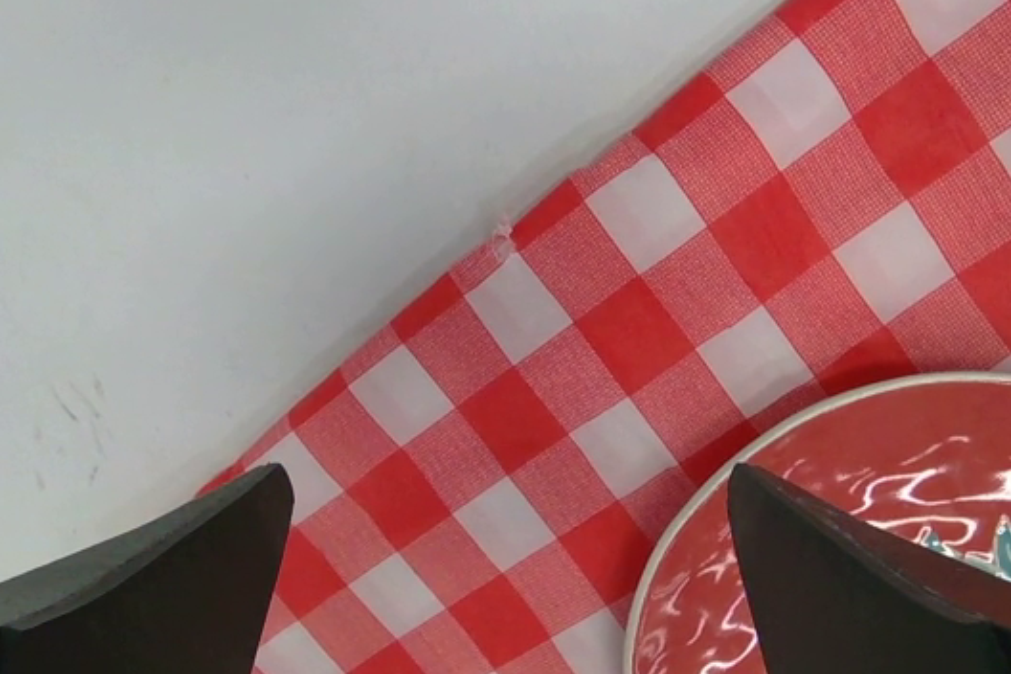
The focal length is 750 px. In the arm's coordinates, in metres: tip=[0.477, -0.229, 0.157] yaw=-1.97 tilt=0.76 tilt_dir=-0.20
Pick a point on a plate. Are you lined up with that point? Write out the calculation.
Plate: at (992, 470)
Going straight down, the gripper lands at: (574, 389)
Offset right in the image ~ 0.142 m
Offset up in the image ~ -0.024 m
Image right, in the arm's axes = (cos(yaw), sin(yaw)) = (cos(-1.97), sin(-1.97)) = (-0.389, -0.921)
Image up, in the arm's axes = (-sin(yaw), cos(yaw)) = (0.921, -0.389)
Move = offset right * image right + offset up * image up = 0.142 * (-0.389, -0.921) + (-0.024) * (0.921, -0.389) = (-0.077, -0.121) m
Goal = tip + move = (0.477, -0.229) + (-0.077, -0.121) = (0.400, -0.350) m
Length of the move = sqrt((-0.077)**2 + (-0.121)**2) = 0.143 m
Lined up (within 0.02 m)? 0.143 >= 0.02, so no
